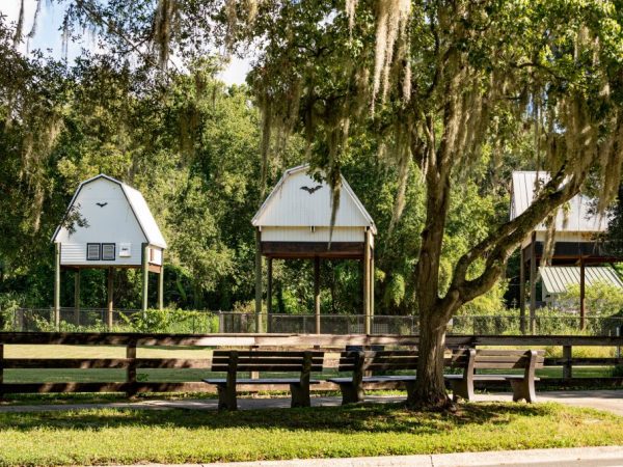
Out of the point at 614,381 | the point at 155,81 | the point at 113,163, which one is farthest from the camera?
the point at 113,163

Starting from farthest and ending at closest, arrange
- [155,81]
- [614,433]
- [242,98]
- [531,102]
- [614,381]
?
[242,98] → [614,381] → [155,81] → [531,102] → [614,433]

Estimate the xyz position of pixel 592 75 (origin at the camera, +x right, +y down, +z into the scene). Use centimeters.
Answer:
(392, -221, 1287)

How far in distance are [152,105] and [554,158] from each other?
7.28 m

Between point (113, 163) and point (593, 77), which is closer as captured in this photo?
point (593, 77)

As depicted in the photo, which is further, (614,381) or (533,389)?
(614,381)

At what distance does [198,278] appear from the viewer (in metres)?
63.9

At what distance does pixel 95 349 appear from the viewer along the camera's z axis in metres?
40.4

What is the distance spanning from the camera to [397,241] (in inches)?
2021

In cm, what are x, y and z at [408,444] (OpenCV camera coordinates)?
(112, 243, 1059)

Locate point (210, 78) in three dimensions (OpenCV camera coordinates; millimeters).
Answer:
(-1833, -2810, 16688)

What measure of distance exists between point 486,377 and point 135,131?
7943mm

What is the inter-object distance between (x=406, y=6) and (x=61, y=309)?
118 ft

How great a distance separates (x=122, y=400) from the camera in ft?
51.0

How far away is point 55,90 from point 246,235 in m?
49.6

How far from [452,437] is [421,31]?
247 inches

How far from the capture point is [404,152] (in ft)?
47.0

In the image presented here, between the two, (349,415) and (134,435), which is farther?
(349,415)

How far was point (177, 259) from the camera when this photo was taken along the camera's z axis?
6309cm

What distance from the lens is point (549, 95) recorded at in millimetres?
13438

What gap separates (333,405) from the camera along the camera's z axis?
14570 mm

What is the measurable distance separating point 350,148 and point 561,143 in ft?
13.4

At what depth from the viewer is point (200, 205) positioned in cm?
6488
